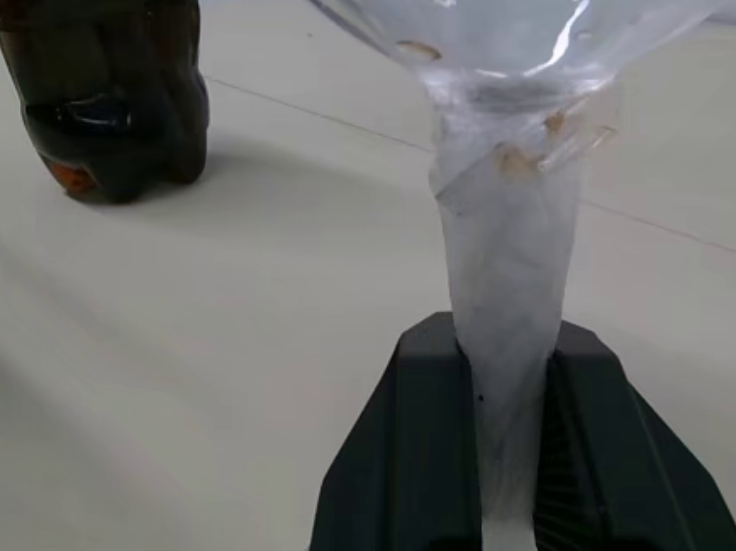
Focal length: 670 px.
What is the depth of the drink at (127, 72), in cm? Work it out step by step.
True span ~ 6.1 cm
Opposite edges: (16, 85), (196, 65)
Span in pixels = sqrt((196 - 16)**2 + (85 - 65)**2) = 181 px
Depth = focal length * true span / span in pixels = 670 * 6.1 / 181 = 22.6 cm
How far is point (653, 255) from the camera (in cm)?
21.8
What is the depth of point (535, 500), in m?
0.08
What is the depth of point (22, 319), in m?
0.20
